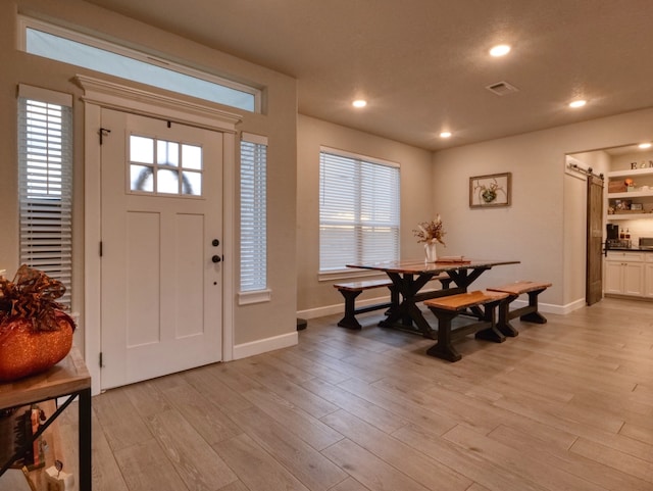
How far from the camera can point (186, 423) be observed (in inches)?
84.4

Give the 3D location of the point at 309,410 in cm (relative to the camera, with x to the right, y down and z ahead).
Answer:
(-11, 105, 230)

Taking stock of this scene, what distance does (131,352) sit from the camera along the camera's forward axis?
264 centimetres

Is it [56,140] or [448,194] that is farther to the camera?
[448,194]

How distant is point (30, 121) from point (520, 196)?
5.76m

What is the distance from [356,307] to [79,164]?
12.8 feet

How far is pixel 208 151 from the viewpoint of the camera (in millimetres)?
2984

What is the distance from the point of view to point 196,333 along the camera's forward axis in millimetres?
2971

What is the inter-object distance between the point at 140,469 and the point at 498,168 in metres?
5.84

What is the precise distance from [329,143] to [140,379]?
3.61 metres

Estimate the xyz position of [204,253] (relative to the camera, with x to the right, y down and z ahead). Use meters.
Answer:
(-1.01, 0.07, 2.99)

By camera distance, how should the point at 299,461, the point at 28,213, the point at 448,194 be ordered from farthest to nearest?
the point at 448,194 → the point at 28,213 → the point at 299,461

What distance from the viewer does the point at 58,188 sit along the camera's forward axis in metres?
2.33

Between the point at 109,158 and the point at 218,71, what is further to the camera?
the point at 218,71

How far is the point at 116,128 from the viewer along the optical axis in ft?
8.33

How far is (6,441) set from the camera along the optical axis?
1.23 m

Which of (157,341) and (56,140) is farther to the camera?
(157,341)

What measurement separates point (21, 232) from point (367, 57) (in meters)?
2.90

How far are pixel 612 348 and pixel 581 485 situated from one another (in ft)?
8.46

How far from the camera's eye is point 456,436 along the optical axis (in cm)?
201

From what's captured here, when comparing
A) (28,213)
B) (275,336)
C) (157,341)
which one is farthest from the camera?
(275,336)

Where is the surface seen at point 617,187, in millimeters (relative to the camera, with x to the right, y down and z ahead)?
(5511, -1100, 6836)

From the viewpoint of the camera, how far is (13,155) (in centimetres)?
217
